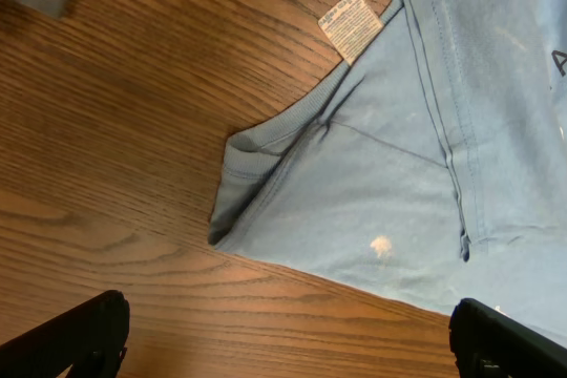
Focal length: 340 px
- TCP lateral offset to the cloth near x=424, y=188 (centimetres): right 9
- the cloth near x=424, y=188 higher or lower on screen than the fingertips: higher
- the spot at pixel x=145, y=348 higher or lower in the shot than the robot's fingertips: lower
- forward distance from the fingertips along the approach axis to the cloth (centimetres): 13
